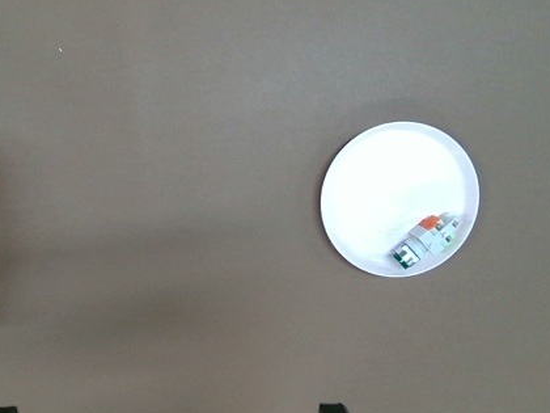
Operator: From where this photo was taken, how far away is the plate at (402, 172) (millimetres)? A rough figure will do. Just the number.
Robot: 603
Operator: I'd like to know the width of the plate at (402, 172). (in millimetres) A rough figure will do. Just the number.
Robot: 184
